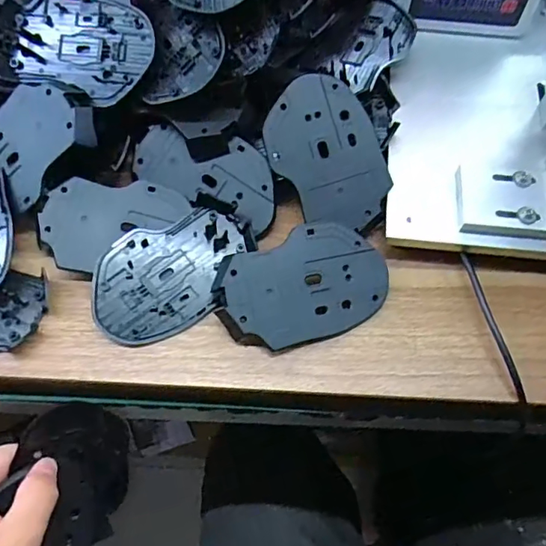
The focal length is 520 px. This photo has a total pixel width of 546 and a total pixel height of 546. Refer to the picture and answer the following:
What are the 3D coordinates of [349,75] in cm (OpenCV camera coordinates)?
(5.8, -15.0, 39.8)

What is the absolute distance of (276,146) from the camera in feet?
1.19

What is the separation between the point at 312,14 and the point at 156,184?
0.625ft

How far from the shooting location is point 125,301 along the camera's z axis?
0.35 m

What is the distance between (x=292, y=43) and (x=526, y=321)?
272 millimetres

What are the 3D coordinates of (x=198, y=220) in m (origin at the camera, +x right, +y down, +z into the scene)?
(-0.052, -0.037, 0.368)

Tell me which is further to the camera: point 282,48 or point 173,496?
point 173,496

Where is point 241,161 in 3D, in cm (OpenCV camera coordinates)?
(-2.3, -8.1, 37.7)

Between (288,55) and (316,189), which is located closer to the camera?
(316,189)

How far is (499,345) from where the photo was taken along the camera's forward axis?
0.33 meters

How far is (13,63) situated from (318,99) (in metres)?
0.22

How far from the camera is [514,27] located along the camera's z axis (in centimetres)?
42.6

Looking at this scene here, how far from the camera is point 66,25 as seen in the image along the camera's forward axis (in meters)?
0.37

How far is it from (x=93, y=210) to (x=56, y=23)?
136mm

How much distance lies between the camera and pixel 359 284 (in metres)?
0.35

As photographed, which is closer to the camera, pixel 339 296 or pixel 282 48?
pixel 339 296

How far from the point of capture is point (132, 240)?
359 mm

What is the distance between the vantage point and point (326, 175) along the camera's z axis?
0.36 meters

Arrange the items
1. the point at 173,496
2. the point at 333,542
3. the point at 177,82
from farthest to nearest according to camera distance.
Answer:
the point at 173,496 → the point at 333,542 → the point at 177,82

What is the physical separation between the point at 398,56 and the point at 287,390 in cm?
26.3

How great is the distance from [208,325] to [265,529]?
26.8 centimetres

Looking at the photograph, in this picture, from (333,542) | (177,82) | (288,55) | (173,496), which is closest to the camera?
(177,82)

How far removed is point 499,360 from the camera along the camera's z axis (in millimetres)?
332
